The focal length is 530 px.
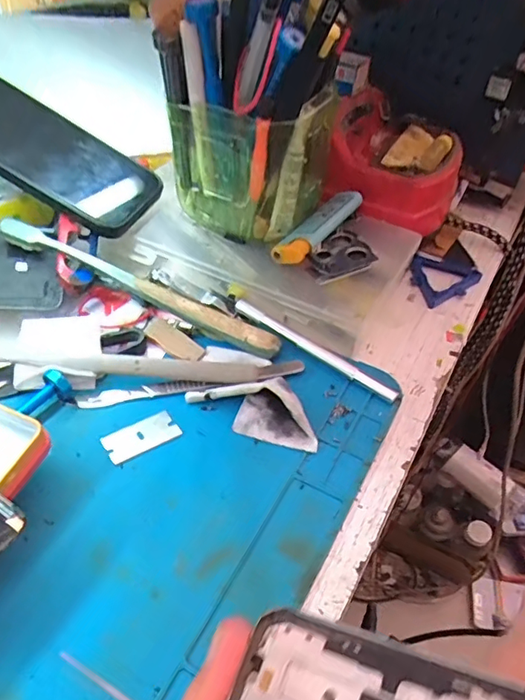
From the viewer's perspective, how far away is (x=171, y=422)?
0.283 m

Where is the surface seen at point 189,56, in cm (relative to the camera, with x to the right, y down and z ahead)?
(-3.8, -14.7, 29.6)

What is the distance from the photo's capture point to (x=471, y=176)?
0.445 meters

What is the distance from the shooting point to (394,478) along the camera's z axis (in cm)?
27.1

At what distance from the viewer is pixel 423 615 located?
0.992 meters

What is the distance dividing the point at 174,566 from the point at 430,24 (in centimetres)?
38.1

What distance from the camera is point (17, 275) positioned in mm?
321

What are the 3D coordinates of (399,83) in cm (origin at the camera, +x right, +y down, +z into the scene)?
(10.1, -19.3, 43.1)

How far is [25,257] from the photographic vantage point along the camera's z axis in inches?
13.09

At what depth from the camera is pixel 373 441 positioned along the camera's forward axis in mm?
283

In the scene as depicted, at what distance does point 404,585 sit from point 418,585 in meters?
0.029

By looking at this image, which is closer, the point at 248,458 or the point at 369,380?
the point at 248,458

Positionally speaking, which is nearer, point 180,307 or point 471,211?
point 180,307

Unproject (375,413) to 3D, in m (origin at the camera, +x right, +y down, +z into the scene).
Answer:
(0.063, 0.037, 0.297)

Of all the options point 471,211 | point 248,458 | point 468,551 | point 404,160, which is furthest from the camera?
point 468,551

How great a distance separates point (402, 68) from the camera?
0.421 m

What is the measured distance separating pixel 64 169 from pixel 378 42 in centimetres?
23.8

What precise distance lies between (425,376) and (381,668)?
0.226 m

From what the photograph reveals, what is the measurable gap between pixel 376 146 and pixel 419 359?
16.0 cm

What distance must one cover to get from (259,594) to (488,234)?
1.060 ft

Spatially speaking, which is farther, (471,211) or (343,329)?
(471,211)

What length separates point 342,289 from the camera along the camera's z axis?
335mm

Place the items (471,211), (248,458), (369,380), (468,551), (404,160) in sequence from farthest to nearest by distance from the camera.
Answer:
(468,551), (471,211), (404,160), (369,380), (248,458)
